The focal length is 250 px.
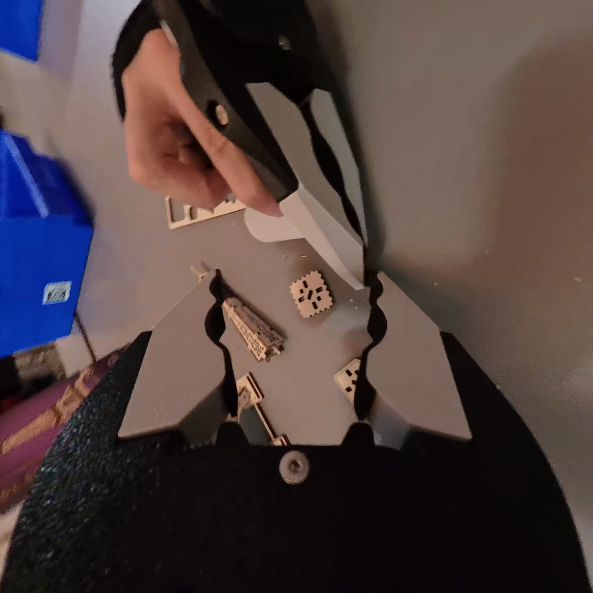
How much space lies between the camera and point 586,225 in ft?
0.336

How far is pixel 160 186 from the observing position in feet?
0.409

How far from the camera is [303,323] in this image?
0.184 metres

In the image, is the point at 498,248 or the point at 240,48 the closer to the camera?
the point at 240,48

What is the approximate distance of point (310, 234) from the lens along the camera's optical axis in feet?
0.384

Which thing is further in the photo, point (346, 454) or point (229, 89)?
point (229, 89)

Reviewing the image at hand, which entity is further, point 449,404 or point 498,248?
point 498,248

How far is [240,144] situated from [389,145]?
0.090m

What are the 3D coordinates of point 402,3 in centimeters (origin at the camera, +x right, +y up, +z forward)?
(5.4, 14.9, 12.7)

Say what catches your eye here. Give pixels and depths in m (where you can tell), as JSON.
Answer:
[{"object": "plain grey counter", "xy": [481, 160], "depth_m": 0.118}, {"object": "blue plastic bin", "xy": [35, 256], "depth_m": 0.330}, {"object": "cut-out wooden sheet", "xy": [199, 215]}]

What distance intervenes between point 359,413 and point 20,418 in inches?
15.50

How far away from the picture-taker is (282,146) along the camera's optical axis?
0.098m

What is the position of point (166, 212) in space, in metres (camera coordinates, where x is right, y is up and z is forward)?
(-0.136, 0.088, 0.260)

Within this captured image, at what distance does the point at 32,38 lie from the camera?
0.384 meters

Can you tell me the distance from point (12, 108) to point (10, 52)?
0.606ft

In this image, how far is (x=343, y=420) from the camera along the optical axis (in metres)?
0.175

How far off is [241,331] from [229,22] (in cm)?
16.7

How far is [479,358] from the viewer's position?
12.7 centimetres
